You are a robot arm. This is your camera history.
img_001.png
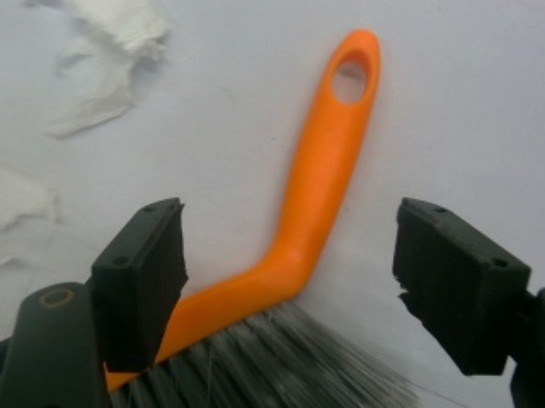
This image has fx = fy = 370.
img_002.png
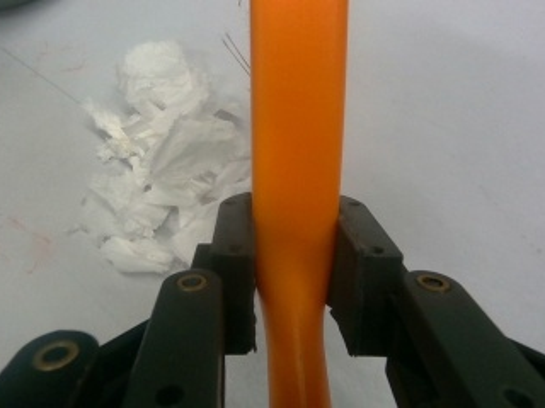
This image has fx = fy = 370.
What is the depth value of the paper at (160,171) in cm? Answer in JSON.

{"estimate_cm": 20.8}

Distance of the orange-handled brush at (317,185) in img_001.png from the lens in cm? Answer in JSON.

{"estimate_cm": 14.4}

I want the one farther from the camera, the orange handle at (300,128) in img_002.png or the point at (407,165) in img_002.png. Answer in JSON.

{"estimate": "point at (407,165) in img_002.png"}

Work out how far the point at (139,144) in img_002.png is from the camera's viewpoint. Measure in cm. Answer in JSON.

{"estimate_cm": 24.4}

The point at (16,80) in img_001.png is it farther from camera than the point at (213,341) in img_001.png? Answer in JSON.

{"estimate": true}

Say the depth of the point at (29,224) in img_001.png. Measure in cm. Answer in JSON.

{"estimate_cm": 15.5}

